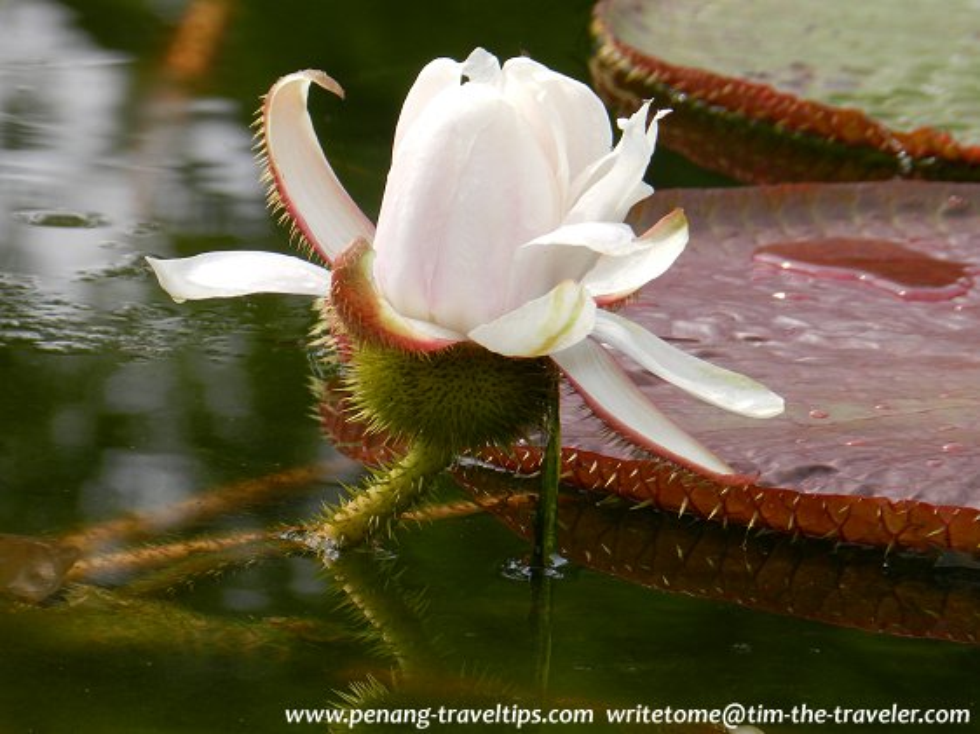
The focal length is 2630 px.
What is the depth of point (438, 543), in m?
1.222
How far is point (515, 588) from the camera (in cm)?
118.1
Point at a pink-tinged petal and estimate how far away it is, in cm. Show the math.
Location: (462, 211)
Edge pixels: (442, 325), (487, 84)
Size in the image = sqrt((487 - 442)^2 + (325 - 84)^2) = 245 px
Physical size ≈ 10.5 cm
Distance from the camera = focal length * physical size / size in the image = 2630 * 10.5 / 245 = 112.7 cm
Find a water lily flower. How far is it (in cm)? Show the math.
Location: (490, 237)
Edge pixels: (265, 149), (778, 400)
Size in the image = sqrt((778 - 265)^2 + (400 - 149)^2) = 571 px
Physical size ≈ 24.6 cm
Distance from the camera = focal length * physical size / size in the image = 2630 * 24.6 / 571 = 113.3 cm
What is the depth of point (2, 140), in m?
1.735
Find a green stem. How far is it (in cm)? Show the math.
Location: (548, 490)
Edge pixels: (539, 572), (557, 386)
Size in the image = sqrt((557 - 539)^2 + (572 - 386)^2) = 187 px
Physical size ≈ 8.5 cm
Distance from the camera = focal length * physical size / size in the image = 2630 * 8.5 / 187 = 119.5 cm
